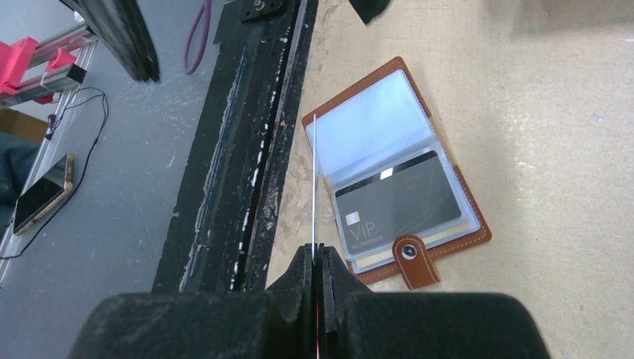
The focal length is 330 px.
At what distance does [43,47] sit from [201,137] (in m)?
0.668

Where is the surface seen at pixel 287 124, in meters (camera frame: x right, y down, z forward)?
(-0.037, -0.061, 0.336)

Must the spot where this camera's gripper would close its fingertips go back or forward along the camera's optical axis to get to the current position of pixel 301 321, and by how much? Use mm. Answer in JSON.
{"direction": "back", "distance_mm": 106}

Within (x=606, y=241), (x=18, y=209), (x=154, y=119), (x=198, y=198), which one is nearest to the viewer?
(x=606, y=241)

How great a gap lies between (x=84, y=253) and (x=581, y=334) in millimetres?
539

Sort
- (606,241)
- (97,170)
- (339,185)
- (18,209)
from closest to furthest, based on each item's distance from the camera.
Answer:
(606,241)
(339,185)
(97,170)
(18,209)

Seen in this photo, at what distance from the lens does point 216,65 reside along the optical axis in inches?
16.48

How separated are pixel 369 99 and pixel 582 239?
16.9 cm

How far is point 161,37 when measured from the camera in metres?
0.521

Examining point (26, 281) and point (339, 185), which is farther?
point (26, 281)

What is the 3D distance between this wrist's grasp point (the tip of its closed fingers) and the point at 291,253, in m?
0.145

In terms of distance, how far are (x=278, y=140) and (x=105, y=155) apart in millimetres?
329

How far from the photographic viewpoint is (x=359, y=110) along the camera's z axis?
0.265 m

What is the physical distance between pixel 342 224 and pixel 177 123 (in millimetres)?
286

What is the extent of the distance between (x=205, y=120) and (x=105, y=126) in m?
0.248

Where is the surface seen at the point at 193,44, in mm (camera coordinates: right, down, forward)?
(-187, -201, 465)

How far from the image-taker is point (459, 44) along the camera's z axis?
0.265 meters

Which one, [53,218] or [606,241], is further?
[53,218]

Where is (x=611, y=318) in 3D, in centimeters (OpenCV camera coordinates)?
(15.5, 7.2, 17.2)

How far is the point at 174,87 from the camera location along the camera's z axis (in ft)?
1.488

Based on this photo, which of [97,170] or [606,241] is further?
[97,170]

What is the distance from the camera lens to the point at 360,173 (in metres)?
0.261

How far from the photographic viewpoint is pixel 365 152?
261 mm

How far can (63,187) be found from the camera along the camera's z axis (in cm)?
50.5

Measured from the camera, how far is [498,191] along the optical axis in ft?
0.716

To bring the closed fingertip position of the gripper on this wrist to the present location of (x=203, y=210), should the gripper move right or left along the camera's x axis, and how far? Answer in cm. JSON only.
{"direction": "left", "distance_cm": 12.7}

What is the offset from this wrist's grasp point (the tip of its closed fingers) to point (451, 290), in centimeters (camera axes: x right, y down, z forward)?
(8.7, 4.5, 6.6)
